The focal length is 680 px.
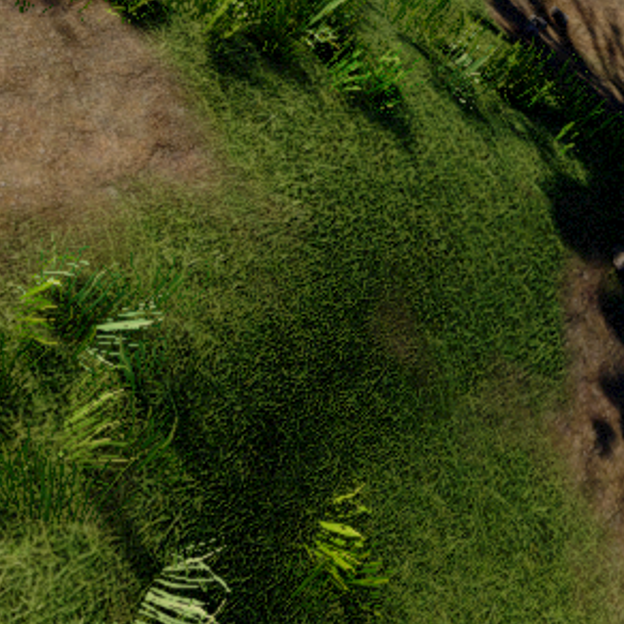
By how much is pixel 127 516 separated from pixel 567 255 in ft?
15.6

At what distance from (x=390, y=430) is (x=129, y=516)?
218 cm

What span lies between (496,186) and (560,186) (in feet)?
3.11

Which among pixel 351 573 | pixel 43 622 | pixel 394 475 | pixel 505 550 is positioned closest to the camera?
pixel 43 622

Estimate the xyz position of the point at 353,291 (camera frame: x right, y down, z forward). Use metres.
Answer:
(0.31, -0.16, 4.96)

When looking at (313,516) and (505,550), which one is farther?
(505,550)

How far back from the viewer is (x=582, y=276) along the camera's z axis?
21.5 feet

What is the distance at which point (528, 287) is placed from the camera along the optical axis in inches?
241

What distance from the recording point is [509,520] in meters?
5.62

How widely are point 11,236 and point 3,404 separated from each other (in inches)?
36.0

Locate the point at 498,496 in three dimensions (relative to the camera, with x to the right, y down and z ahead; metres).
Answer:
(1.54, 1.49, 5.62)

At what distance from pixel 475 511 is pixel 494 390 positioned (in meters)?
1.00

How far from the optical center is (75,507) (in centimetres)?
329

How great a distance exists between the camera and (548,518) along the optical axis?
5837 mm

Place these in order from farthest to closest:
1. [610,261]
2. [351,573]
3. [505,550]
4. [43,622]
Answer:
[610,261] → [505,550] → [351,573] → [43,622]

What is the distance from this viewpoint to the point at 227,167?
4.59 m

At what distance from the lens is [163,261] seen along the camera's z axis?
4.13 meters

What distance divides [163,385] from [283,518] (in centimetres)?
120

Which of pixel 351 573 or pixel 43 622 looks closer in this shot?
pixel 43 622

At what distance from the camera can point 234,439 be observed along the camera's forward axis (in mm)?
4133

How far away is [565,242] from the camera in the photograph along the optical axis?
6.46m

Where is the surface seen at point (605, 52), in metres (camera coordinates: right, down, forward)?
(3.89, -3.44, 8.58)
